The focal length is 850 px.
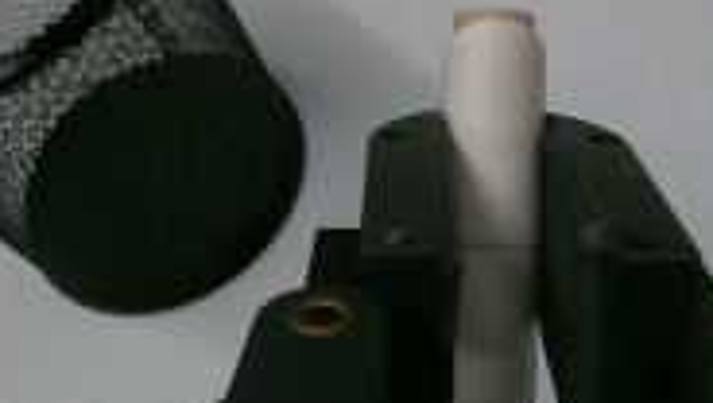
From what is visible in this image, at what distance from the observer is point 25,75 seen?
14.4 cm

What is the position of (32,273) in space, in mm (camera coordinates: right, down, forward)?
(-90, 19, 243)

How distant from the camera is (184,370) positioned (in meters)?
0.217

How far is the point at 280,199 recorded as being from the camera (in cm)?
22.8

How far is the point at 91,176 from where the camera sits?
175 millimetres

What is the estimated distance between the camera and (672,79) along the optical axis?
22.0 centimetres

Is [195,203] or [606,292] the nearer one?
[606,292]

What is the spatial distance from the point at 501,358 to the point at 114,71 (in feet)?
0.322

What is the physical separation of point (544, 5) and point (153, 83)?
0.413 ft

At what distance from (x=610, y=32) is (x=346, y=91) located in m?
0.077

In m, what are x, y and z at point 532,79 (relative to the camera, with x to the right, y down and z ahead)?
(0.020, -0.014, 0.093)

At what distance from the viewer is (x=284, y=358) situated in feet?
0.213

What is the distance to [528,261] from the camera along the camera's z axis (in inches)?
3.66

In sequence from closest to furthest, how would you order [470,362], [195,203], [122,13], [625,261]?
[625,261], [470,362], [122,13], [195,203]

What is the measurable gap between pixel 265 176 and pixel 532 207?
0.133 m

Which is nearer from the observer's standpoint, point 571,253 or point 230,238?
point 571,253

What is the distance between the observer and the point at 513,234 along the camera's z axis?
0.303ft

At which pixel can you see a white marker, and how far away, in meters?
(490, 122), 0.092 meters
